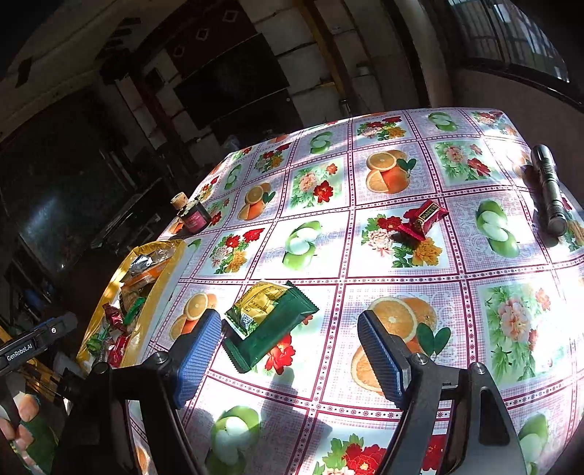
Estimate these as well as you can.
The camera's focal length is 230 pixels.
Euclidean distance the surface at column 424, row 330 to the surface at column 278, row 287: 14.6 cm
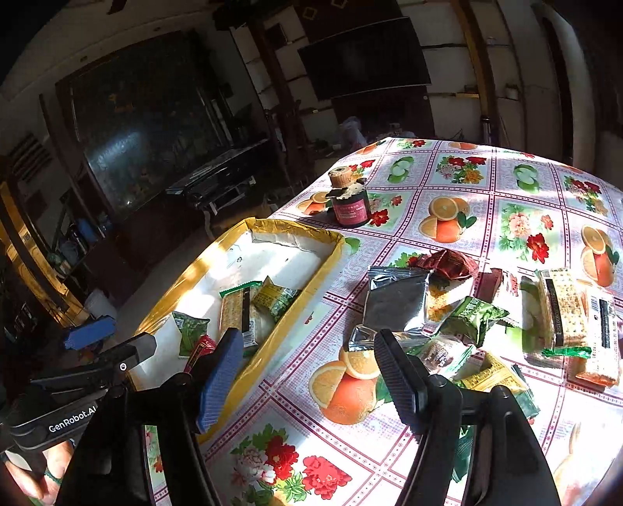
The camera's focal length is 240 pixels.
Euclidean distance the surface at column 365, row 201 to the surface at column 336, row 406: 28.0 cm
